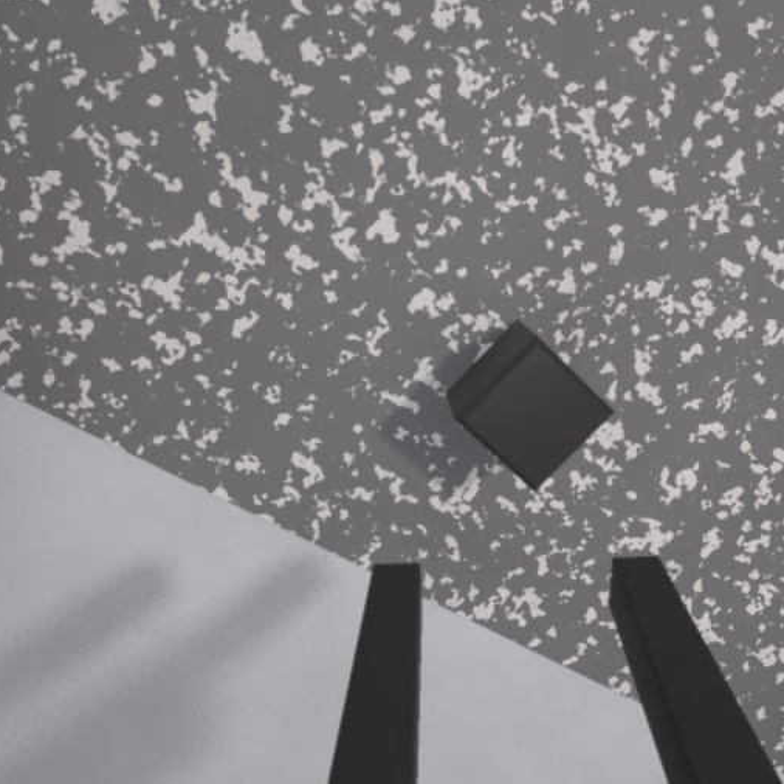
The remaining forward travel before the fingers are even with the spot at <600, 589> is 6.7 centimetres.
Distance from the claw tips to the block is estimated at 5.1 centimetres.
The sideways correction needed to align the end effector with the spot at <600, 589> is 3.1 centimetres to the right.
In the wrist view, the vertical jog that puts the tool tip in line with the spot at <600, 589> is 5.5 centimetres down.
